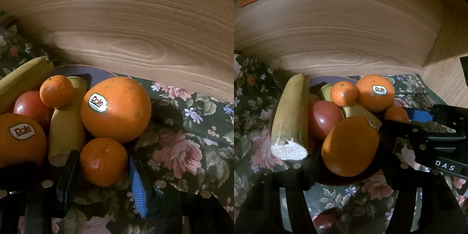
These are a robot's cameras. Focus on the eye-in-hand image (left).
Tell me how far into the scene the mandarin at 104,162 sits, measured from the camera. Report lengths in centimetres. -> 10.3
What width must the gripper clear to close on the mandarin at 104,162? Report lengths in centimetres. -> 3.5
